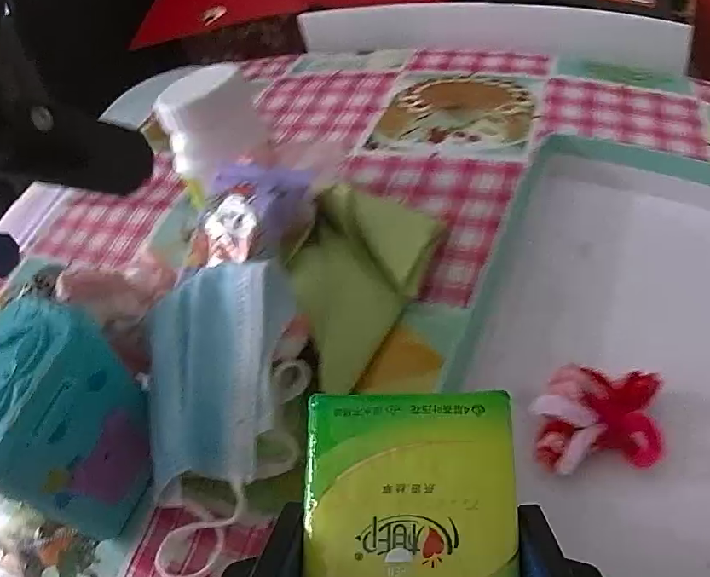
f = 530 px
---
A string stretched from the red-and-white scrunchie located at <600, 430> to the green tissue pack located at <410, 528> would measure 10.3 cm.
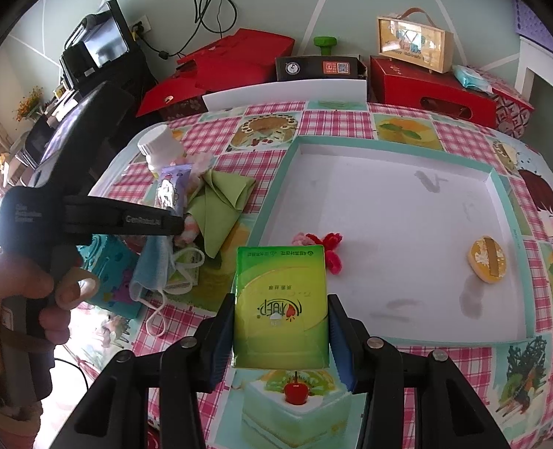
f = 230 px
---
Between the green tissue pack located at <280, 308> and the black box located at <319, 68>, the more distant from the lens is the black box.
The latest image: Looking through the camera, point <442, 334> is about 13.7 cm away.
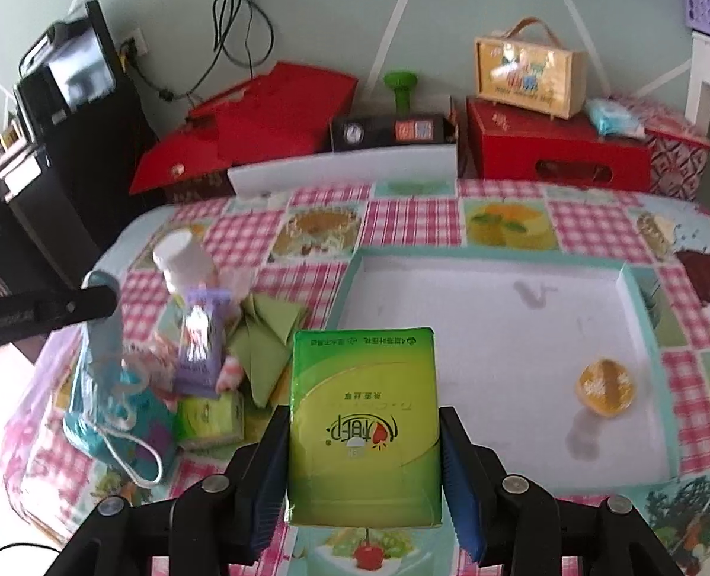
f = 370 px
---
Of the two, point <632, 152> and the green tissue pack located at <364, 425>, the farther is point <632, 152>.
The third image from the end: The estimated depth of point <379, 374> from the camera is 22.7 cm.
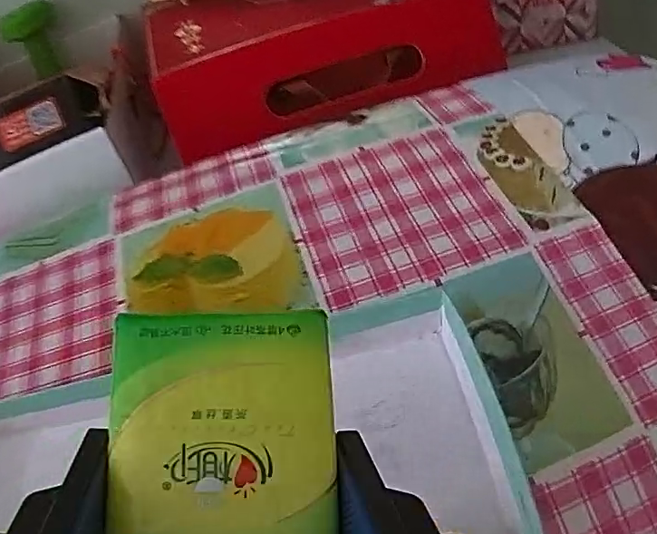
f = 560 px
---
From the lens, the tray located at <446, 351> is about 26.2 cm away.
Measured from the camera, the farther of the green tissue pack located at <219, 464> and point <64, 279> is point <64, 279>.
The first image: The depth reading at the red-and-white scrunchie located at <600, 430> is 16.4 cm.
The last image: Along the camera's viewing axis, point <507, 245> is 30.5 cm out.
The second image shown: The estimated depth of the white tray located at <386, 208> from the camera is 22.5 cm.
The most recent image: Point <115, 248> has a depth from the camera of 35.9 cm.
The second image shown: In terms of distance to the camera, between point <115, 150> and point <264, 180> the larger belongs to point <115, 150>.
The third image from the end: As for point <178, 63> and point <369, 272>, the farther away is point <178, 63>.
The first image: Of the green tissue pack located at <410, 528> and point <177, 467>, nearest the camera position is the green tissue pack located at <410, 528>.
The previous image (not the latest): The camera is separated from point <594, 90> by 60.1 cm.
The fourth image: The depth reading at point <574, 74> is 40.3 cm.
